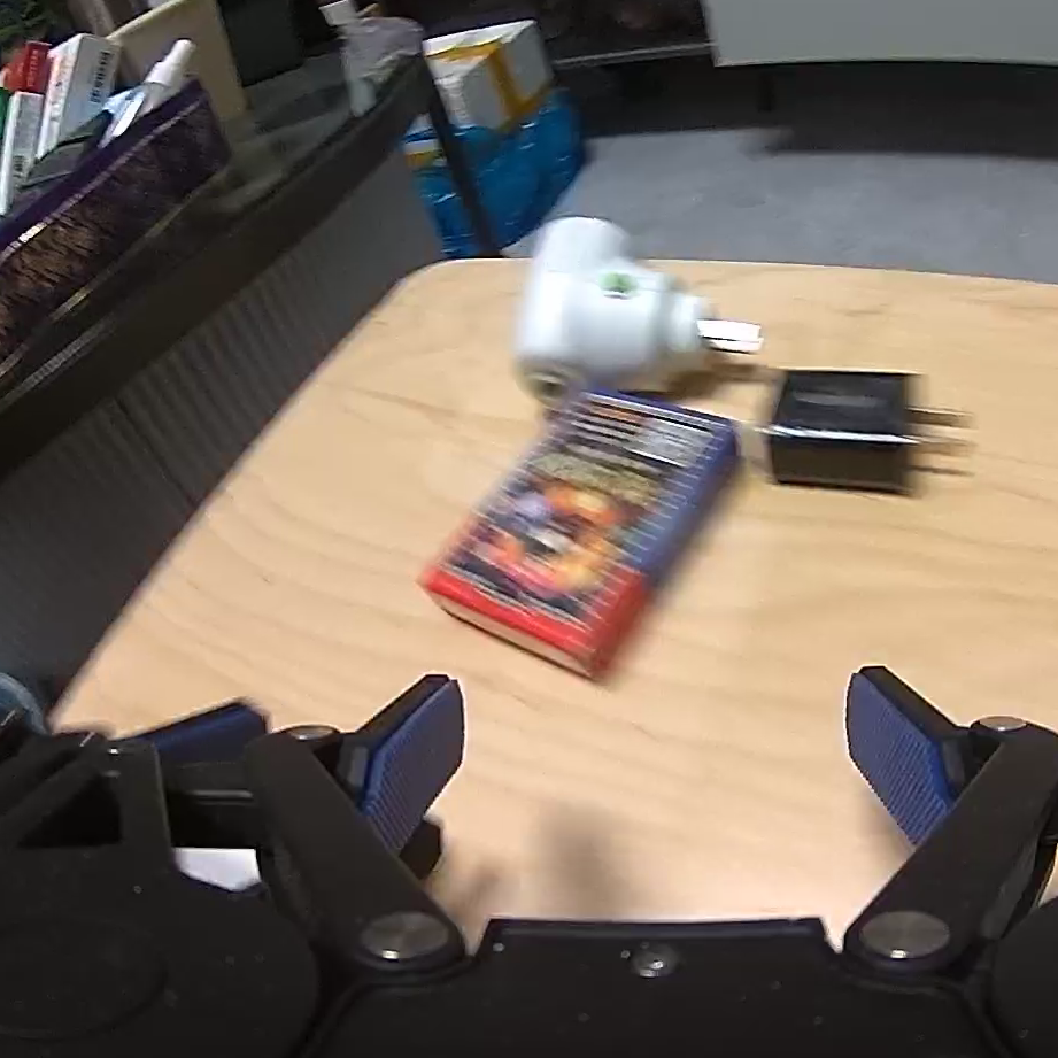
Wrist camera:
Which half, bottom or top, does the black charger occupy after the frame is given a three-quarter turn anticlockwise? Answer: bottom
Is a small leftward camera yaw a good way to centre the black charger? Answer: no
